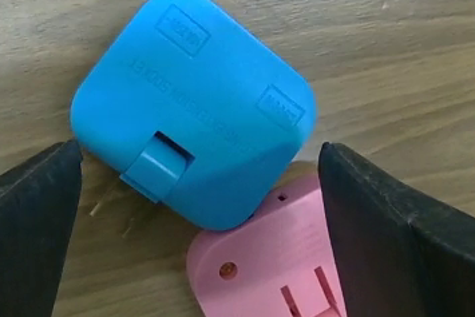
**If crop_x is updated from the pink plug at x=277, y=296's center x to the blue plug at x=190, y=109's center x, does the crop move toward the right or left?**
left

**When the wrist drifts left in the image from above the pink plug at x=277, y=296, is it going away from or toward the blue plug at x=190, y=109?**
toward

